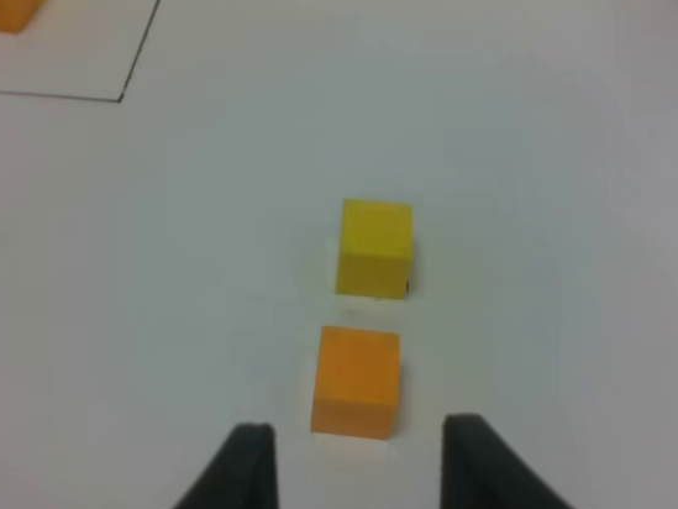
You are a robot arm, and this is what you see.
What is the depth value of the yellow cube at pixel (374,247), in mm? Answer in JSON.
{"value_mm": 403}
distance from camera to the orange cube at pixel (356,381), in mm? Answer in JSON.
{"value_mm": 351}
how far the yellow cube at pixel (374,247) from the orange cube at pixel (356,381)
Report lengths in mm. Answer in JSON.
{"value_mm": 82}
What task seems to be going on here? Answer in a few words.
Picking up or moving coloured blocks
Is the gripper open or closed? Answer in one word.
Open
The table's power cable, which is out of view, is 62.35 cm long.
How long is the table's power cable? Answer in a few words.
62.35 cm
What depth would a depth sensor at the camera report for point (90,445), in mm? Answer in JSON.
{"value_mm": 359}
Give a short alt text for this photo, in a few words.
Yellow and orange blocks near a robot gripper
